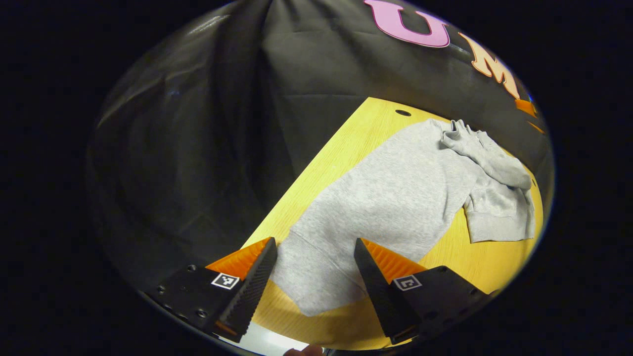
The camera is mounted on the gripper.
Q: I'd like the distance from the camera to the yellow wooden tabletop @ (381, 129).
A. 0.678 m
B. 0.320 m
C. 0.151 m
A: B
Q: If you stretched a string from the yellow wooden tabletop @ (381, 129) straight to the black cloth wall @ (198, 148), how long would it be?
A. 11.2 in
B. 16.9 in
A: B
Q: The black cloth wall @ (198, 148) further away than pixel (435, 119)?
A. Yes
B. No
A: B
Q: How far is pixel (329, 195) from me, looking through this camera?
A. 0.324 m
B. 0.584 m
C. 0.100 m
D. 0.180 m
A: D
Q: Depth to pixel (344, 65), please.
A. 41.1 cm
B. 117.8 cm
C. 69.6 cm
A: A
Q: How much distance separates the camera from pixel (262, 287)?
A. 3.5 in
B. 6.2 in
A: A
